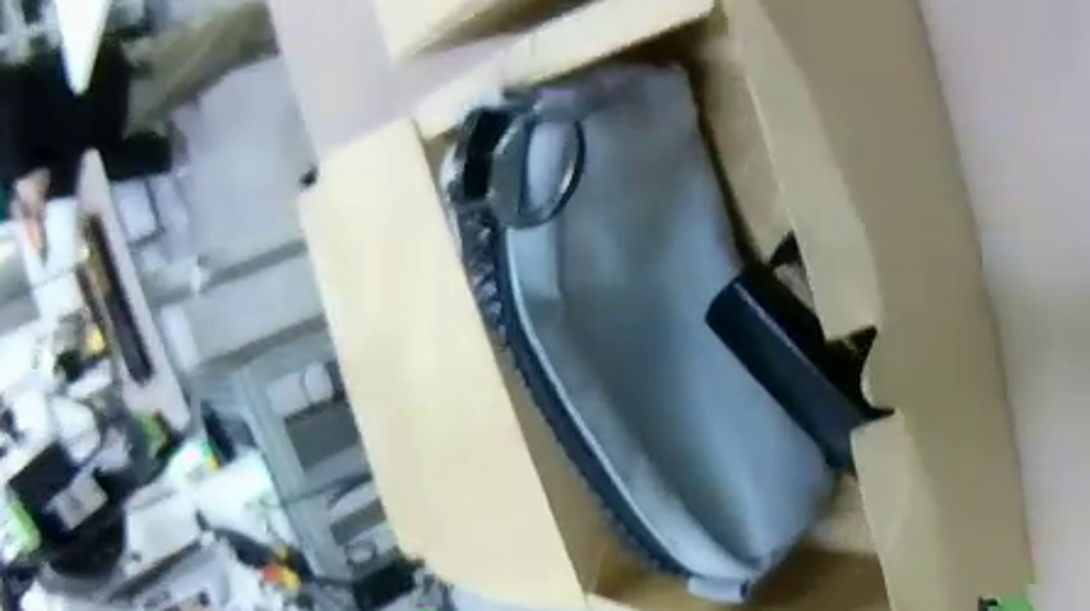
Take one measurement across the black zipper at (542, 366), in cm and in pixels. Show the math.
Physical span ≈ 15.1 cm
Edges: (459, 211), (650, 566)
Apparent span = √((650 − 459)² + (566 − 211)²) = 403 px
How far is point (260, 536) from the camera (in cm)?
186.0
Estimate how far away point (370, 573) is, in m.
1.95
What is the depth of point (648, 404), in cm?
32.0
